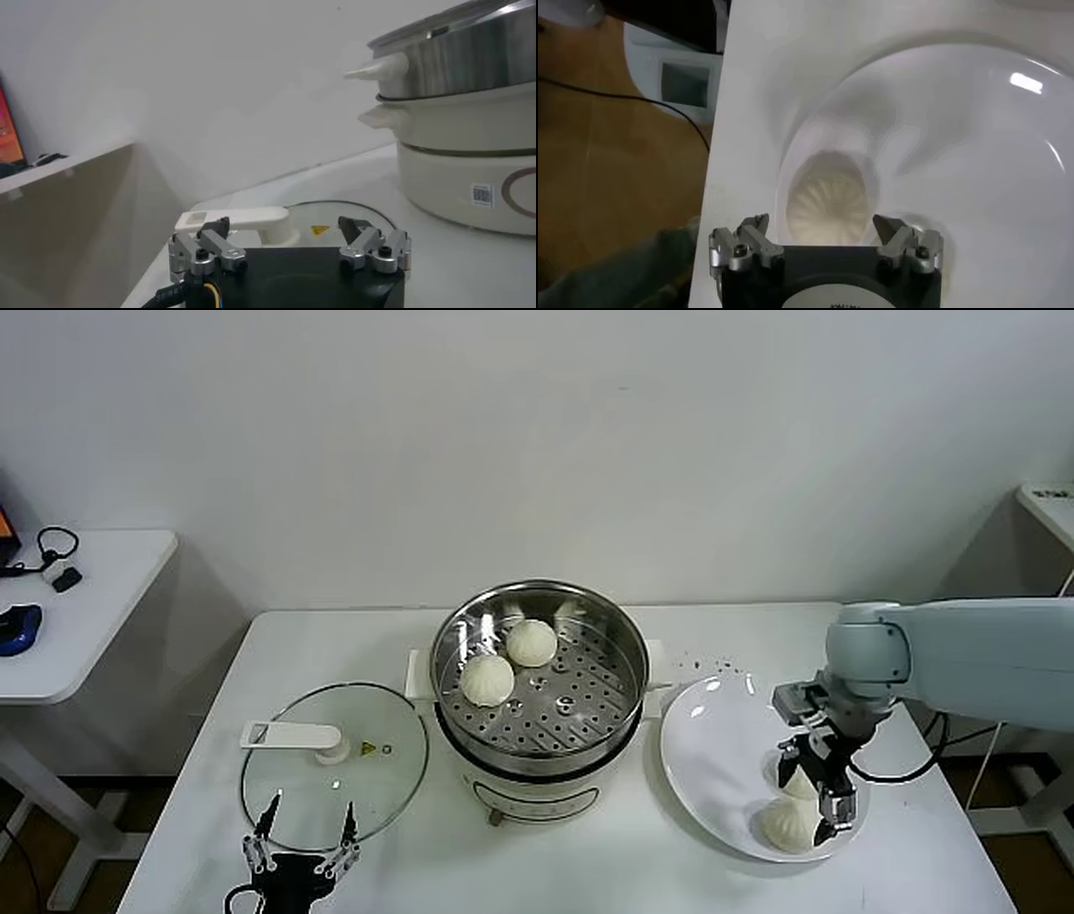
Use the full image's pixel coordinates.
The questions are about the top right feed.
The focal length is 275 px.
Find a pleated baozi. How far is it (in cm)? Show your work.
Location: (827, 200)
Edges: (786, 207), (867, 207)
Size in the image = 867 - 786 = 81 px
Real size: about 7.2 cm
Depth = focal length * real size / size in the image = 275 * 7.2 / 81 = 24.4 cm
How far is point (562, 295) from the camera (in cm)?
65.3
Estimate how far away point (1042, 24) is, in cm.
25.1
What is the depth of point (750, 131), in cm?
30.0
